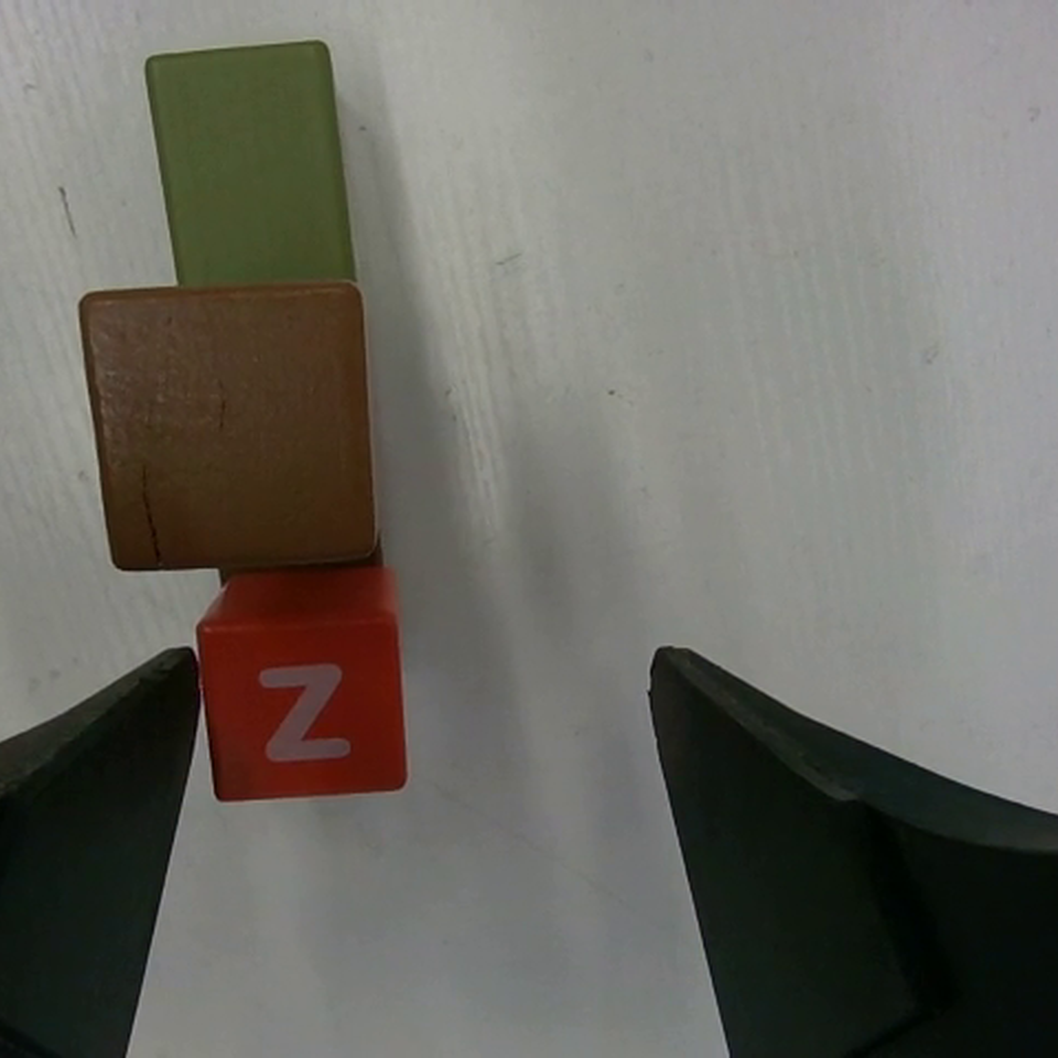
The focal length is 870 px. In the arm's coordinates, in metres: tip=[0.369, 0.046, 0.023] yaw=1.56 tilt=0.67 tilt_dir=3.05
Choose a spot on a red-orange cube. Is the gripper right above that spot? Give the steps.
Red-orange cube: at (300, 644)
Going straight down, the gripper lands at: (421, 592)
Error right in the image ~ -0.020 m
Error up in the image ~ 0.008 m, ignoring height (the point only appears below the landing spot because of the viewpoint)
Image right, in the arm's axes = (cos(yaw), sin(yaw)) = (cos(1.56), sin(1.56)) = (0.011, 1.000)
Image up, in the arm's axes = (-sin(yaw), cos(yaw)) = (-1.000, 0.011)
Move = error right * image right + error up * image up = -0.020 * (0.011, 1.000) + 0.008 * (-1.000, 0.011) = (-0.008, -0.020) m
New position = tip + move = (0.369, 0.046) + (-0.008, -0.020) = (0.361, 0.026) m
Distance to move = sqrt((-0.008)**2 + (-0.020)**2) = 0.022 m
Lined up (within 0.02 m)? 0.022 >= 0.02, so no
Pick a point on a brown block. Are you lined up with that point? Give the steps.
Brown block: at (228, 391)
Going straight down, the gripper lands at: (421, 592)
Error right in the image ~ -0.024 m
Error up in the image ~ 0.045 m
Image right, in the arm's axes = (cos(yaw), sin(yaw)) = (cos(1.56), sin(1.56)) = (0.011, 1.000)
Image up, in the arm's axes = (-sin(yaw), cos(yaw)) = (-1.000, 0.011)
Move = error right * image right + error up * image up = -0.024 * (0.011, 1.000) + 0.045 * (-1.000, 0.011) = (-0.045, -0.024) m
New position = tip + move = (0.369, 0.046) + (-0.045, -0.024) = (0.324, 0.022) m
Distance to move = sqrt((-0.045)**2 + (-0.024)**2) = 0.051 m
Lined up (within 0.02 m)? 0.051 >= 0.02, so no
